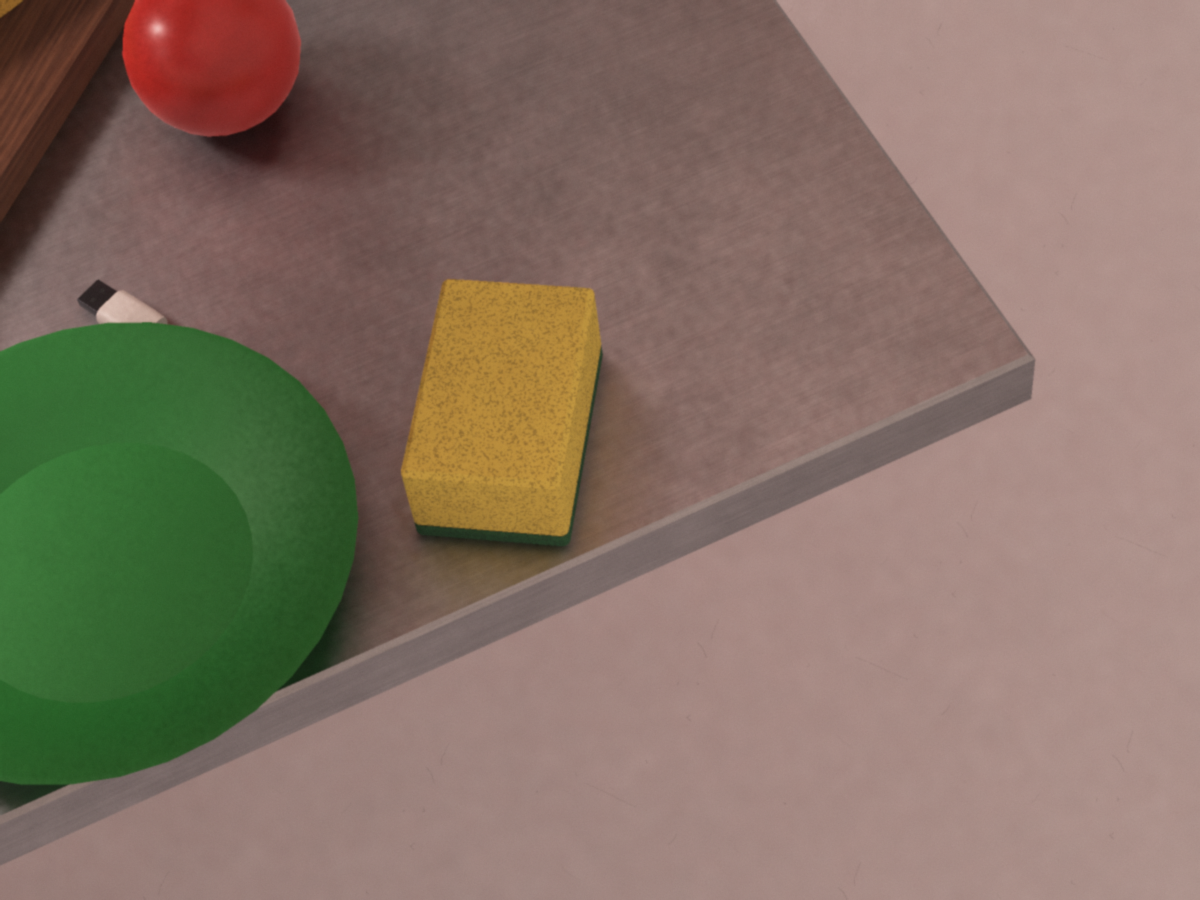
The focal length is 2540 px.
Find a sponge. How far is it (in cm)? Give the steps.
Location: (504, 412)
Edges: (480, 538), (524, 284)
Size in the image = sqrt((524 - 480)^2 + (538 - 284)^2) = 258 px
True size: about 9.4 cm
Distance = focal length * true size / size in the image = 2540 * 9.4 / 258 = 92.5 cm
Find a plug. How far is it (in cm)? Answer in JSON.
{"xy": [116, 306], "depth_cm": 97.3}
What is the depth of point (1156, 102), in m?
1.840
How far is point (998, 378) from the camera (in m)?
0.936
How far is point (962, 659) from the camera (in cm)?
160.2
